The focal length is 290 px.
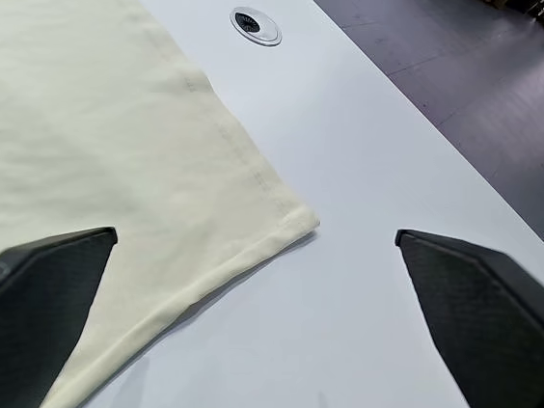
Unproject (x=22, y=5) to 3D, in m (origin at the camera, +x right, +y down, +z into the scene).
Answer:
(-0.177, -0.141, 0.202)

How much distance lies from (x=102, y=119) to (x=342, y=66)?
27.1 cm

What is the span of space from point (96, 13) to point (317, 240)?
244mm

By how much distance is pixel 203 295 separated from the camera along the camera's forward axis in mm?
150

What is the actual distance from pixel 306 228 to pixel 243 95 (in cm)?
12.8

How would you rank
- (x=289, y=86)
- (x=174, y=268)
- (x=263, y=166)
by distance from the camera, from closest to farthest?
(x=174, y=268), (x=263, y=166), (x=289, y=86)

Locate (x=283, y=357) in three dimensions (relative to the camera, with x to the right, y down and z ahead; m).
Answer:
(0.006, 0.083, 0.156)

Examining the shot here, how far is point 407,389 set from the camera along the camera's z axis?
17.9 centimetres

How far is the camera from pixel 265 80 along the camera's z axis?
275 millimetres

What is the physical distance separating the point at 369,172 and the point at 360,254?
0.292ft

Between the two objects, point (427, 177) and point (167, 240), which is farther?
point (427, 177)

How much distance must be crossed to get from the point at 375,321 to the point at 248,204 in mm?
115

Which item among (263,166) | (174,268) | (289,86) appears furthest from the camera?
(289,86)

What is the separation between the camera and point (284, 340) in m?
0.161

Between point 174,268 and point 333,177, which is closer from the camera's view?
point 174,268

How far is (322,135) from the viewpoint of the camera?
10.62 inches

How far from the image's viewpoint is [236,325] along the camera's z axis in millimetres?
154

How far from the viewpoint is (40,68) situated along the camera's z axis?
0.182 m

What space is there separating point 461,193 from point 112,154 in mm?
330

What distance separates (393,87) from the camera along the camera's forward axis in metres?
0.374

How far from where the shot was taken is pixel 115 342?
127 mm

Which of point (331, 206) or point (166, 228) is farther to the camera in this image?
point (331, 206)

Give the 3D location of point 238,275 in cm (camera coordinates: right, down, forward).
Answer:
(-2.0, 4.2, 16.9)
